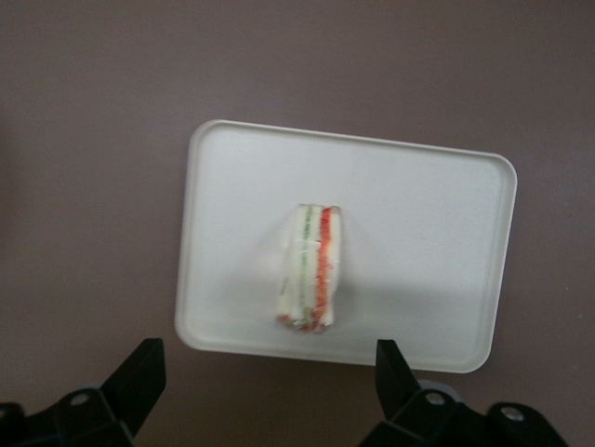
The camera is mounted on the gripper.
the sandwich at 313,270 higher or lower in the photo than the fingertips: Higher.
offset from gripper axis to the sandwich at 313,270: Right by 1.1 inches, down by 0.8 inches.
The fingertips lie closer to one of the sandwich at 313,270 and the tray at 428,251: the sandwich.
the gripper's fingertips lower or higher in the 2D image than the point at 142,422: Higher.
